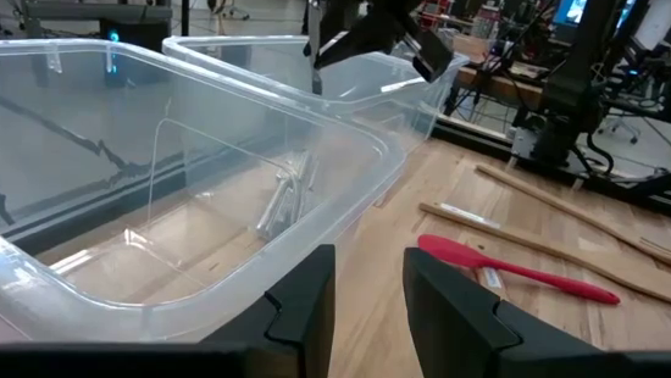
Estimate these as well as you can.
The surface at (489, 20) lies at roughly 182 cm from the camera.
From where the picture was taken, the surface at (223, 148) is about 33 cm away.
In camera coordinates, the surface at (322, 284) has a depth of 8 cm.
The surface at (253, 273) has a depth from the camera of 12 cm.
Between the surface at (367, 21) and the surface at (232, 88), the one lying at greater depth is the surface at (367, 21).
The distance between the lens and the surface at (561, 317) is 35 cm.
